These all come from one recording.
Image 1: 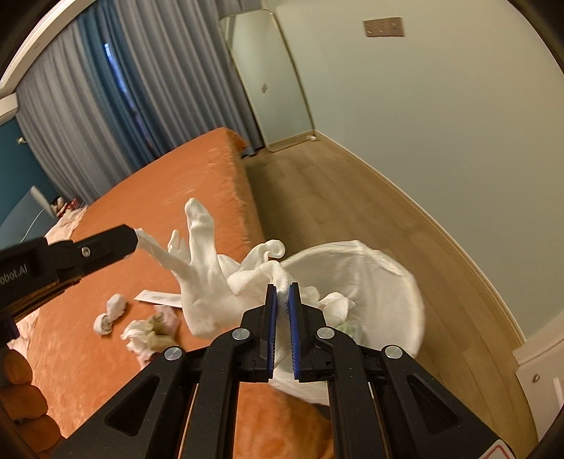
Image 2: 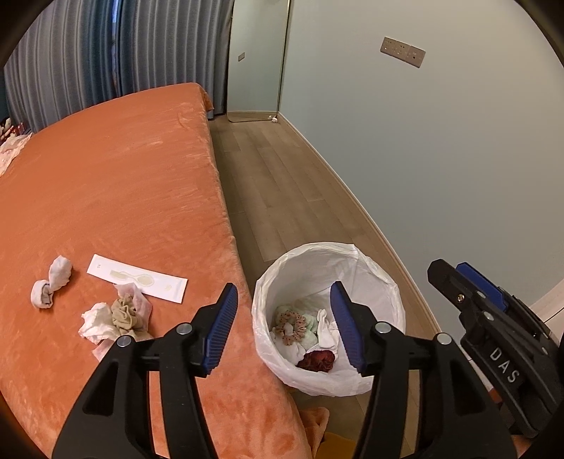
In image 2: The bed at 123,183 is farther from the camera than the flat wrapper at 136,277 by 13.3cm.
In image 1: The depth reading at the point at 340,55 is 91.0cm.
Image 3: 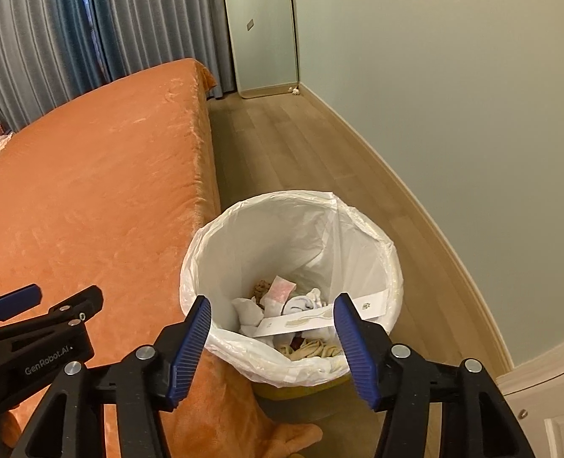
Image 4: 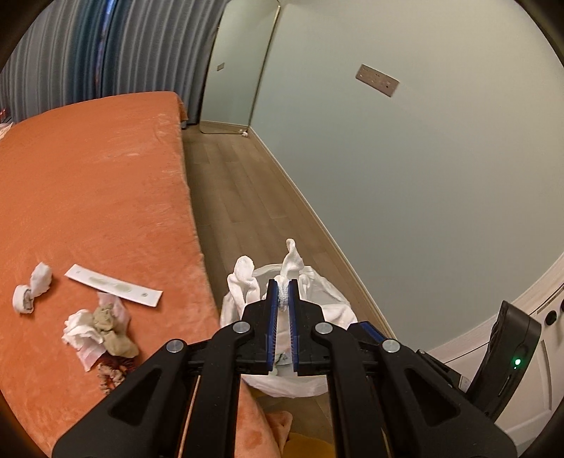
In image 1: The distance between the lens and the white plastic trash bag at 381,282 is 35.3cm.
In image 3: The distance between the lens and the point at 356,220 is 35.1cm.
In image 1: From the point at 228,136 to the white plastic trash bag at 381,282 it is 122.8cm.
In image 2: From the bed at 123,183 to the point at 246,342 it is 47.7cm.
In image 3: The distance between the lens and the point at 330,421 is 57.6cm.
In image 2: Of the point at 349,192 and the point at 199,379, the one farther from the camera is the point at 349,192.
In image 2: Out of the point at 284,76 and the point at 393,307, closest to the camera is the point at 393,307.
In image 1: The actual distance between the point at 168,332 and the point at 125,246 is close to 31.4cm.
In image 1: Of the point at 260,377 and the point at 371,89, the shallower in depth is the point at 260,377.
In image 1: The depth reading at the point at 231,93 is 157.9cm.
